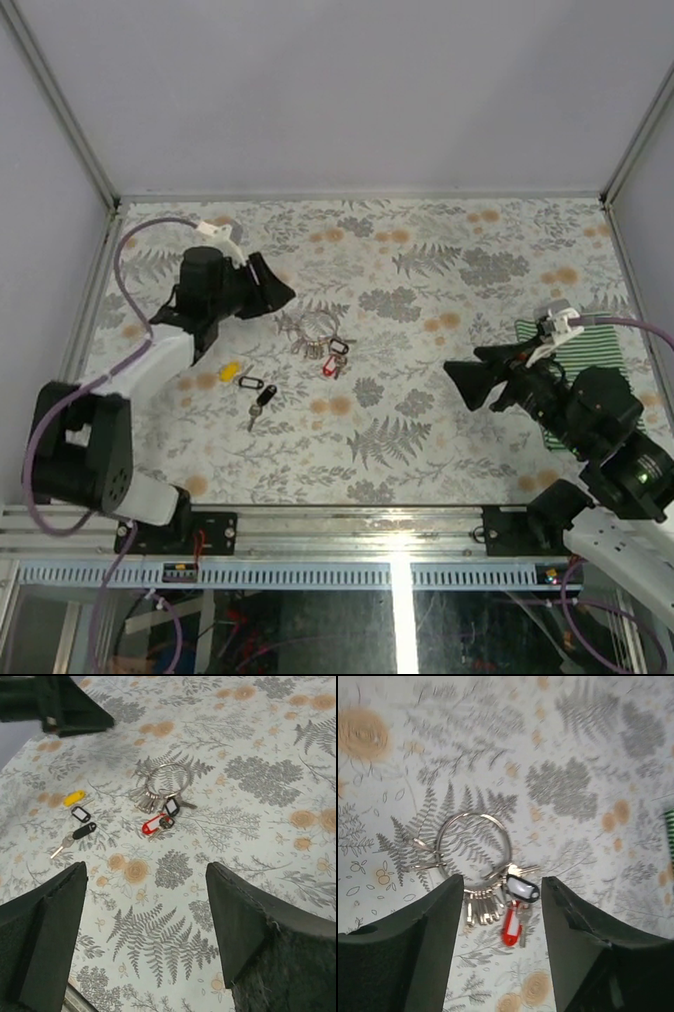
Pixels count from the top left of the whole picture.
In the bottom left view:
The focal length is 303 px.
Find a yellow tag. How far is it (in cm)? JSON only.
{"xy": [74, 798], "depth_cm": 59.5}
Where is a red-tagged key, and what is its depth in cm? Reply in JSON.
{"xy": [153, 825], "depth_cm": 49.4}
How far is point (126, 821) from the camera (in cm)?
52.1
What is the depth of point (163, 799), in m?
0.516
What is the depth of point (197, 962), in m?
0.367
